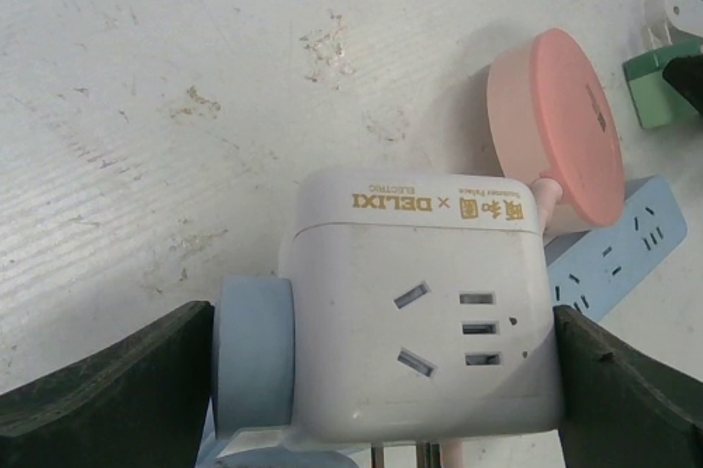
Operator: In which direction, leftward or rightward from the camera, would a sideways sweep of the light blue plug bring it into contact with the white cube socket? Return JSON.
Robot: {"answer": "rightward"}
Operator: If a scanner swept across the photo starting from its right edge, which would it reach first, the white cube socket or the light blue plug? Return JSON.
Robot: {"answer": "the white cube socket"}
